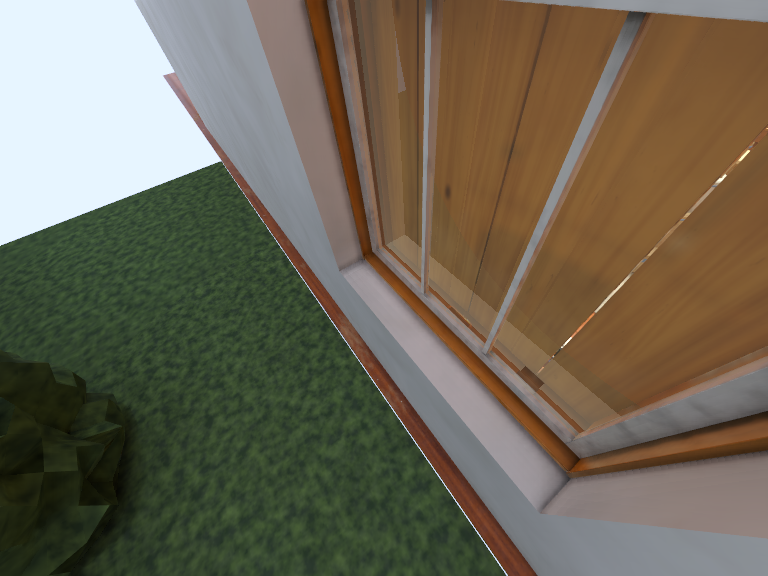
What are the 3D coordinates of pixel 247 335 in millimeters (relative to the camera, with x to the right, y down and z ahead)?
(-1084, 377, 2224)

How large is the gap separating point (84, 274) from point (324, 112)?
11.444 ft

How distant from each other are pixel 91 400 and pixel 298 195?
6.449 feet

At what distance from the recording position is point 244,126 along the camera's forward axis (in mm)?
1536

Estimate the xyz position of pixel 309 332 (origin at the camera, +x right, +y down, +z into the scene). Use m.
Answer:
(-0.582, 0.347, 2.186)

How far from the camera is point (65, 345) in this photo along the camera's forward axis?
7.661 ft

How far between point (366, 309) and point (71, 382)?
1800mm

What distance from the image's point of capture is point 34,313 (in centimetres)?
258.9

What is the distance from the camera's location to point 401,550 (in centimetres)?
138.5

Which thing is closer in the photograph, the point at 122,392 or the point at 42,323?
the point at 122,392

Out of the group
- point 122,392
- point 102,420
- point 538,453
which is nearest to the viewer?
point 538,453

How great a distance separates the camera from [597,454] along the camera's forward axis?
2.504ft

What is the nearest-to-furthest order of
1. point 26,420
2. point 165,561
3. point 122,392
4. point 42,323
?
point 26,420, point 165,561, point 122,392, point 42,323

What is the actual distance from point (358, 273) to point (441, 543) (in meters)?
1.40

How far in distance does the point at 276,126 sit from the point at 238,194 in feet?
9.60

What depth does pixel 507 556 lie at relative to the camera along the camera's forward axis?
1266 mm

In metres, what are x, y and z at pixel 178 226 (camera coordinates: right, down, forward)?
(-2.343, -0.701, 3.192)

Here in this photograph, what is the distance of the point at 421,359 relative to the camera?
3.581ft

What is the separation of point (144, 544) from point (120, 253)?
2.77 meters

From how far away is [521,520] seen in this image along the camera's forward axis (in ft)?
3.21

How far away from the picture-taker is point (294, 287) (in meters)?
2.48

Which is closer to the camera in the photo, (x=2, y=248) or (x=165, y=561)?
(x=165, y=561)

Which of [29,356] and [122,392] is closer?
[122,392]
